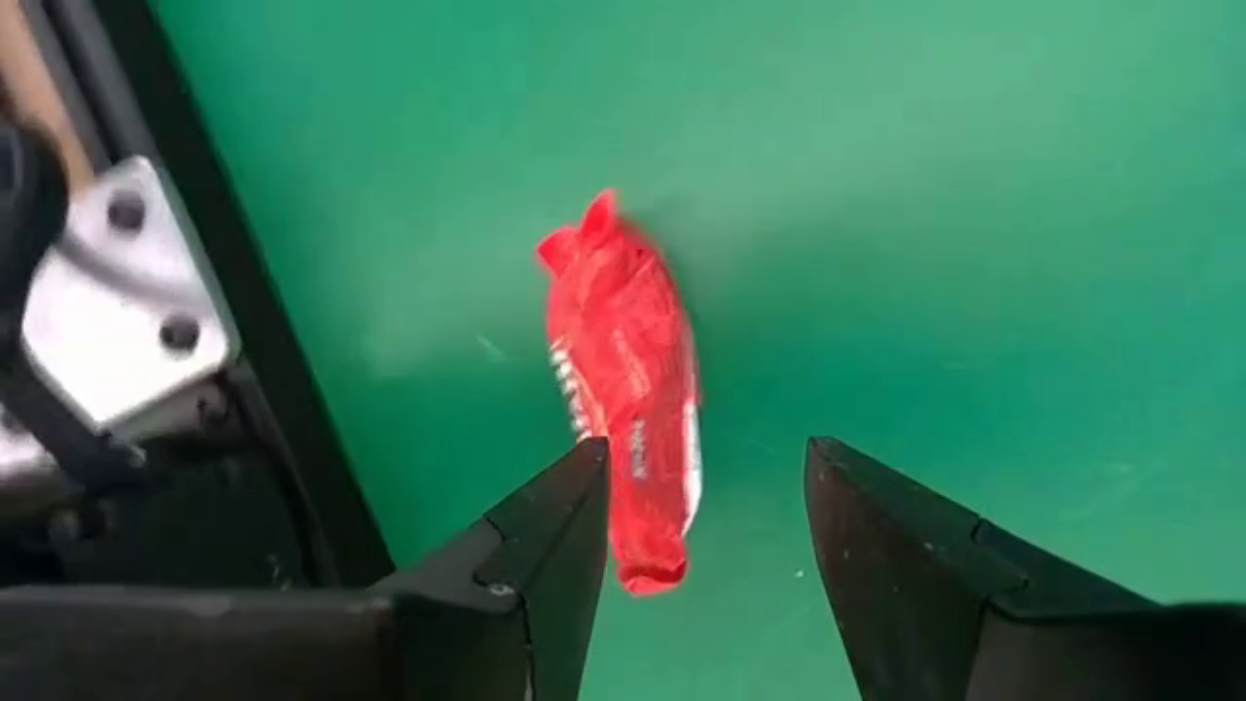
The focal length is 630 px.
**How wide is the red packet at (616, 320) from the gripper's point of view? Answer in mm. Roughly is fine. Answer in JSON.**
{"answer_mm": 28}

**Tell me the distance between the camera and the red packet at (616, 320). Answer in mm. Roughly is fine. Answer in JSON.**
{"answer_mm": 128}

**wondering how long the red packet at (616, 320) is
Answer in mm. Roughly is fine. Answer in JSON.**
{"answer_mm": 73}

